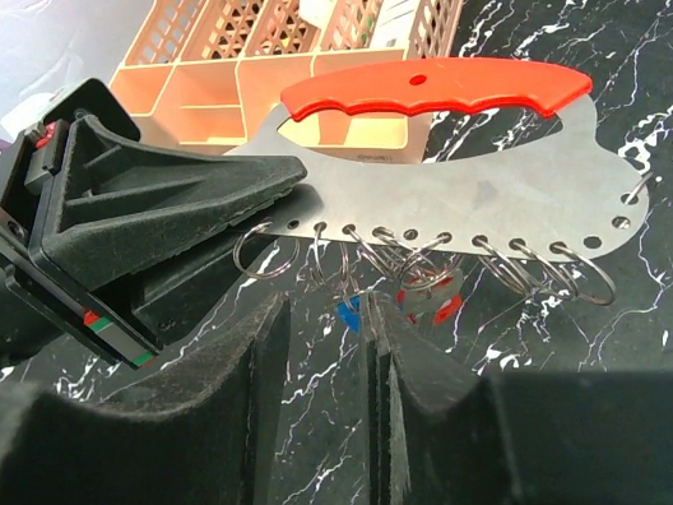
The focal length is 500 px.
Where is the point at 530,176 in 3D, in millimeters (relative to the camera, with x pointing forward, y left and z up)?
(144, -57, 22)

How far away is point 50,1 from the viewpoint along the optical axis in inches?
22.51

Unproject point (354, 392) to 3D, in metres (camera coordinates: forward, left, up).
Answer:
(0.377, -0.014, -0.105)

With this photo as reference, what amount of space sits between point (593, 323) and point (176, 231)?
289 mm

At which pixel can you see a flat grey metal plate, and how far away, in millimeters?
(451, 176), 153 millimeters

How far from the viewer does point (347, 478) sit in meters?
0.35

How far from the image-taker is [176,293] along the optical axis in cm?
17.3

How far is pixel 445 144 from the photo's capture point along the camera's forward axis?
440mm

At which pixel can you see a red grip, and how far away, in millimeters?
[439, 87], 178 millimeters

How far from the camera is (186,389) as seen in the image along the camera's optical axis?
77 mm

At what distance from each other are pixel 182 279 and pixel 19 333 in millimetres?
70

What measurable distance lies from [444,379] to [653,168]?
1.195ft

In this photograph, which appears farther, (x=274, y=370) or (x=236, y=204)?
(x=236, y=204)

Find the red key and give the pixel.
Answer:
(446, 305)

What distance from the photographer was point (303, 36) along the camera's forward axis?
1.799 feet

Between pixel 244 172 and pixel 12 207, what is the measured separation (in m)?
0.08

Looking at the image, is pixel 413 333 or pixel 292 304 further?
pixel 292 304

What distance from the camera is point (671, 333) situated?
31.3cm

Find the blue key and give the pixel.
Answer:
[349,314]

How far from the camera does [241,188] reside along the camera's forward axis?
0.17 m
